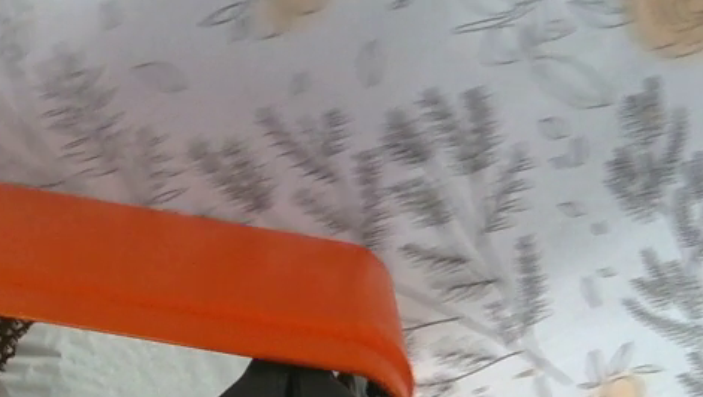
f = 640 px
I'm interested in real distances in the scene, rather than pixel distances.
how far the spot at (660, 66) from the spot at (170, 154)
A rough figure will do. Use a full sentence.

The real-world distance between the spot at (660, 66) and the spot at (170, 154) is approximately 0.12m.

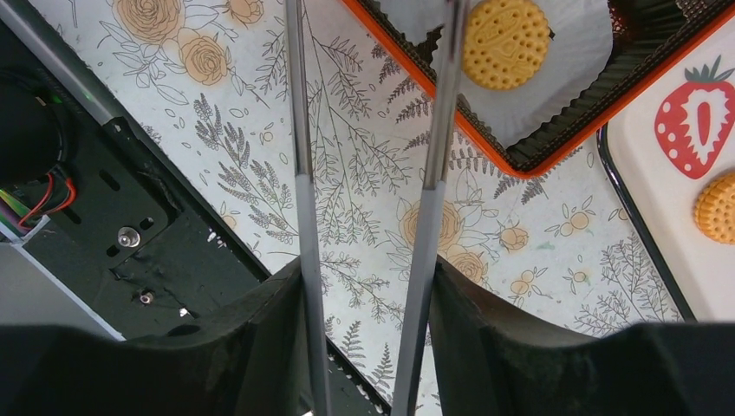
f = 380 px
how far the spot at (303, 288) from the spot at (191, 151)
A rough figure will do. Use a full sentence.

The real-world distance between the spot at (303, 288) and the spot at (191, 151) is approximately 0.16m.

